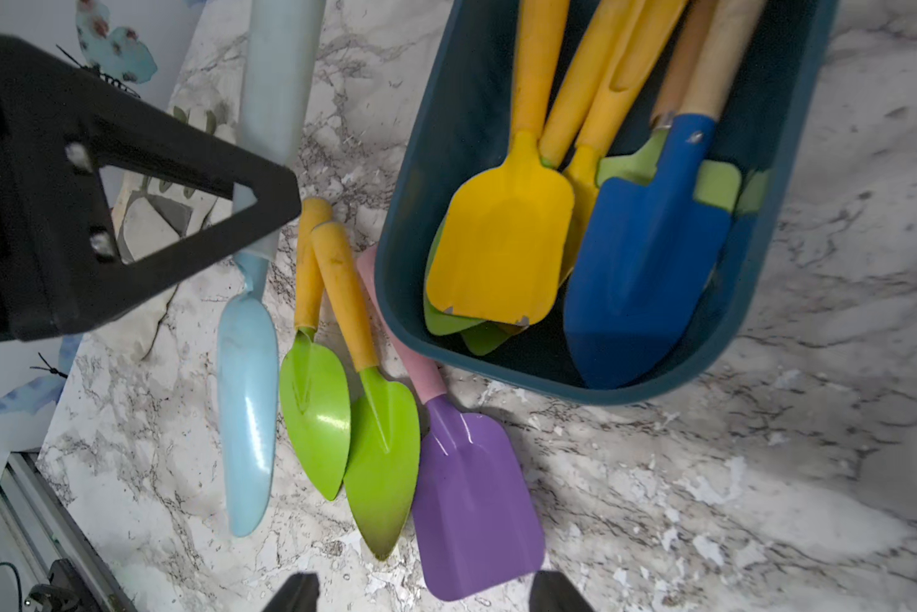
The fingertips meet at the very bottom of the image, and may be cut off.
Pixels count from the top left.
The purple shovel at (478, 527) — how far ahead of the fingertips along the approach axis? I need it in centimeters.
10.5

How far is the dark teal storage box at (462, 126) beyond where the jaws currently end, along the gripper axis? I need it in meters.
0.222

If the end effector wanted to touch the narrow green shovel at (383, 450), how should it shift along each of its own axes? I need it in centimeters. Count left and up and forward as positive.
(2.1, -8.3, 16.0)

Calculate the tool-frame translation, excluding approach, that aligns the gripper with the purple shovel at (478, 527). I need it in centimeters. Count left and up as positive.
(-3.5, -8.9)

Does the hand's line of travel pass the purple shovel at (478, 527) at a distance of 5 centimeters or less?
no

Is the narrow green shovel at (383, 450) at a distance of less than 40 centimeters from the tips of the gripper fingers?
yes

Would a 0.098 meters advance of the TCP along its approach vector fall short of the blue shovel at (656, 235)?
yes

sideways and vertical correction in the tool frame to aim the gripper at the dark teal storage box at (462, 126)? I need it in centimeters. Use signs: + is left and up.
(-2.8, 9.4)

